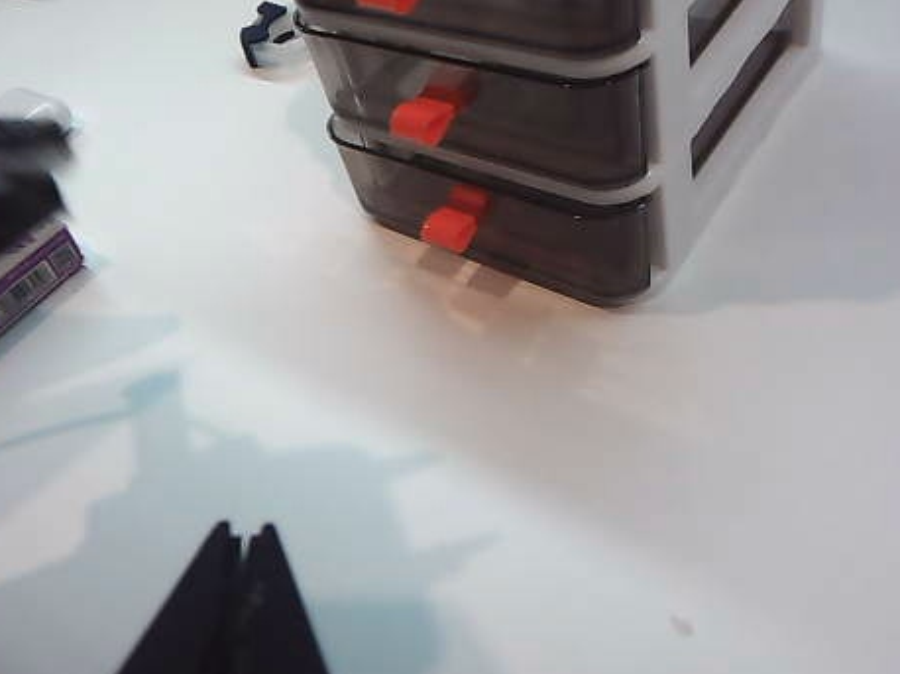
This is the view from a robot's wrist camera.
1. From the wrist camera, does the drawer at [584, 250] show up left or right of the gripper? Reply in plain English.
In this image, the drawer at [584, 250] sits on the gripper's right.
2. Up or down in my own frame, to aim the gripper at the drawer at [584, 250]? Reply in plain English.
For pointing at the drawer at [584, 250], the required vertical shift in the end effector's frame is down.
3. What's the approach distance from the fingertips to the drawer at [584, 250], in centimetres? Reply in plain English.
Measured along the approach axis, the fingertips are short of the drawer at [584, 250] by 19.2 centimetres.
